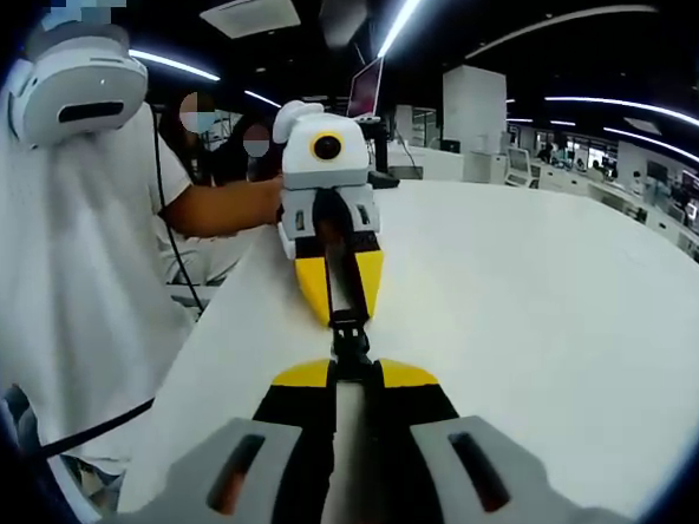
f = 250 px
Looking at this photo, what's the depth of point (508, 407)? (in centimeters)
9.6
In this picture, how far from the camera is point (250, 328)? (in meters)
0.168
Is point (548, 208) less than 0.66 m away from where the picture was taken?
yes
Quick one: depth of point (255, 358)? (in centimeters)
14.3
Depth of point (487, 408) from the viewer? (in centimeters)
9.9
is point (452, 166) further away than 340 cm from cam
no
